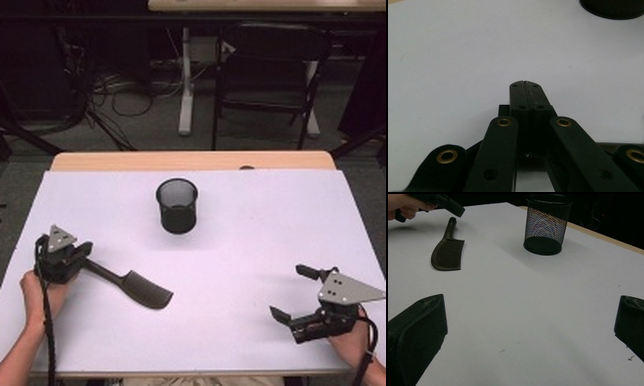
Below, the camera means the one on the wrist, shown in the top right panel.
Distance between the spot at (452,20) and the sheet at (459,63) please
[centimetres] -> about 7.7 cm
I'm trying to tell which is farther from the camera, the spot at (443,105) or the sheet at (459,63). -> the sheet at (459,63)
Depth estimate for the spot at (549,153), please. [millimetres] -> about 79 mm
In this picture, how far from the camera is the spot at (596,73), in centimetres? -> about 15.8 cm
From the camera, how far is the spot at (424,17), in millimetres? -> about 218 mm
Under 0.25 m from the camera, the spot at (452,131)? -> yes
